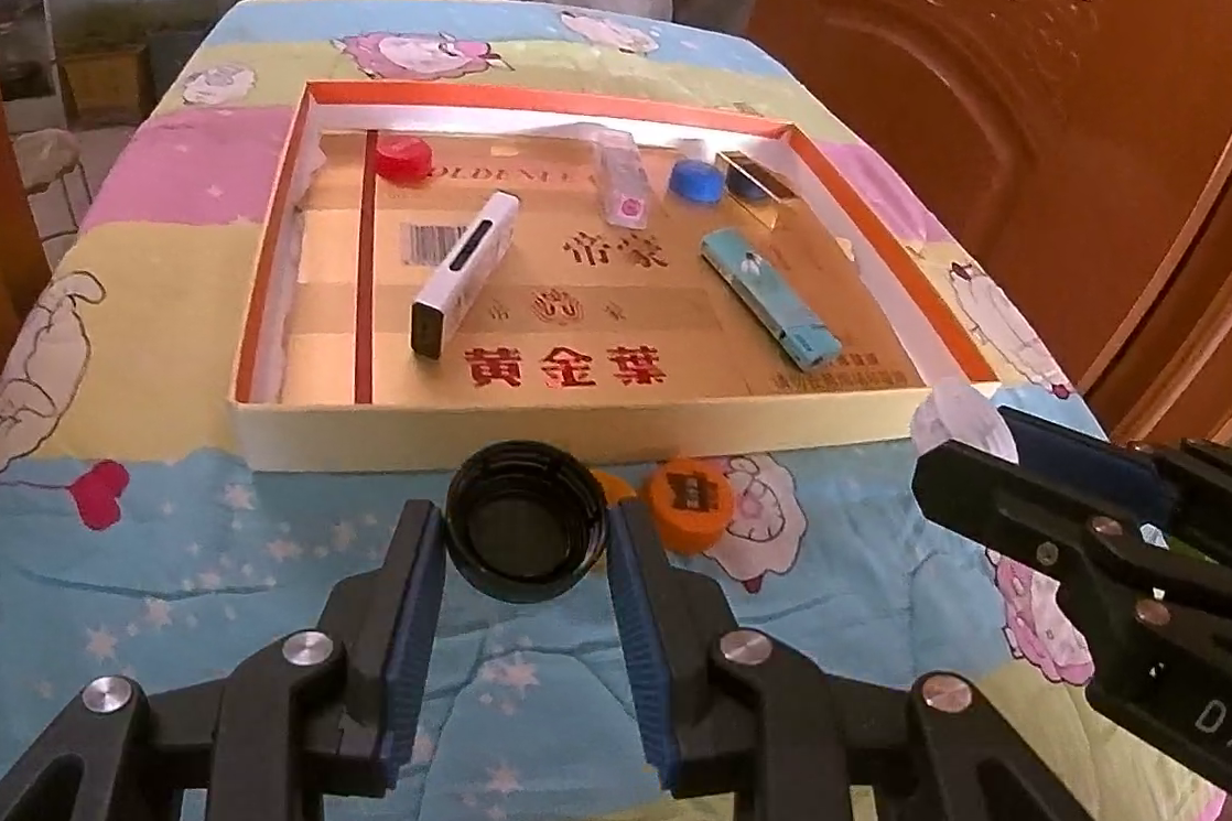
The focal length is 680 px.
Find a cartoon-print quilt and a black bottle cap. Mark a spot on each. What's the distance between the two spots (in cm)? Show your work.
Cartoon-print quilt: at (150, 565), depth ~ 16.7 cm
Black bottle cap: at (523, 530), depth ~ 12.6 cm
Offset in the image plane ~ 11.3 cm
Depth offset = 16.7 - 12.6 = 4.1 cm
Total distance = sqrt(offset in the image plane**2 + depth offset**2) = sqrt(11.3**2 + 4.1**2) = 12.0 cm
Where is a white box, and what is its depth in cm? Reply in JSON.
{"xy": [464, 273], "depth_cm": 24.2}
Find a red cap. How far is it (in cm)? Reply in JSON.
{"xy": [407, 157], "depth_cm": 32.1}
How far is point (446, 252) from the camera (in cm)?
28.7
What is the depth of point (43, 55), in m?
1.39
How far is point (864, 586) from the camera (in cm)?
20.1
